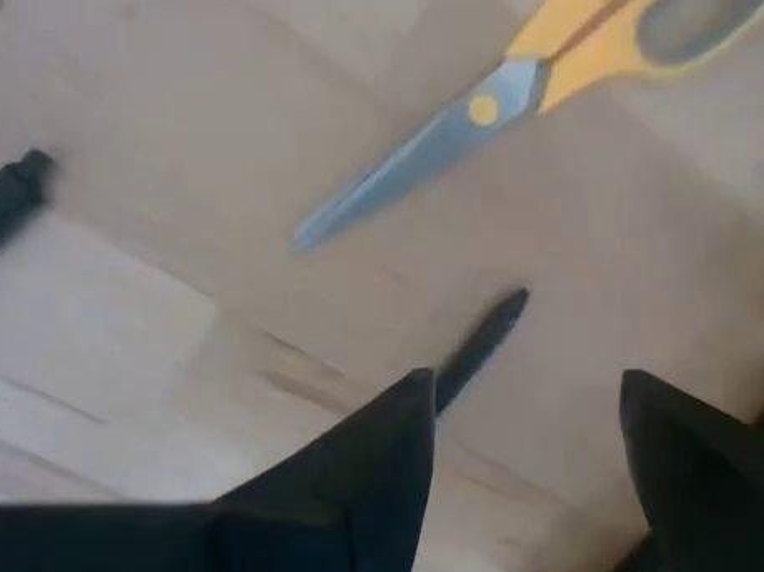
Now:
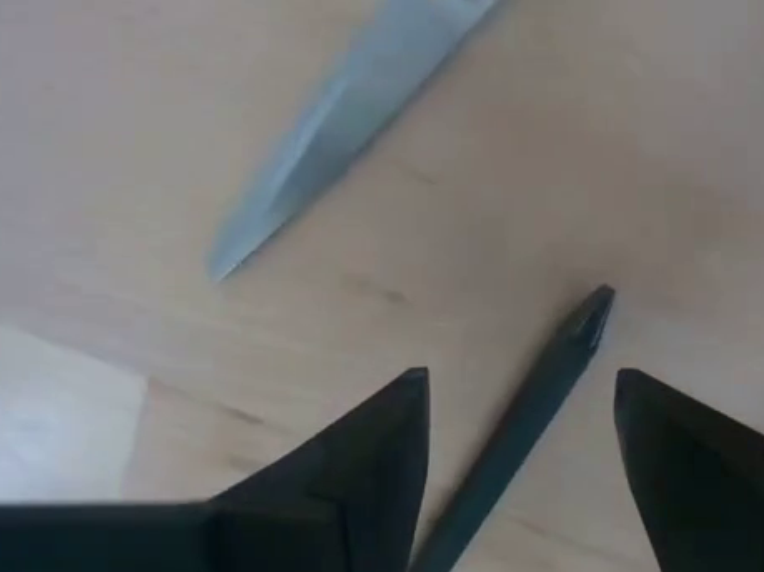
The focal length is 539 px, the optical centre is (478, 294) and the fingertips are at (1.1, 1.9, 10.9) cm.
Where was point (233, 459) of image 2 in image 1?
[266, 373]
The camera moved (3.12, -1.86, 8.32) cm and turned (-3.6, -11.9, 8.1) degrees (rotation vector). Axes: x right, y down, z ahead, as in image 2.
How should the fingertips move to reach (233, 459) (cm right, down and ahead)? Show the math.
Same point in image 1: (266, 373)
Lens distortion: small
Corrected for the turn = (266, 373) rotated by (3.6, 11.9, -8.1) degrees = (398, 355)
Shift in x = 398 − 233 = 165 px
Pixels from centre = 398 − 478 = -80 px
Depth = (focal length × move right − pixels from centre × move ahead) ÷ shift = (539 × 3.12 − (-80) × 8.32) ÷ 165 = (1681.68 − (-665.6)) ÷ 165 = 2347.28 ÷ 165 = 14.2 cm
Right of the camera = (x − centre x) × depth ÷ focal length = (233 − 478) × 14.2 ÷ 539 = -6.5 cm
Down from the camera = (y − centre y) × depth ÷ focal length = (459 − 294) × 14.2 ÷ 539 = 4.3 cm
From the fingertips = (right, down, depth) − fingertips = (-6.5, 4.3, 14.2) − (1.1, 1.9, 10.9) = (-7.6, 2.4, 3.3) cm
If I closed now, would that point be between the fingertips? no
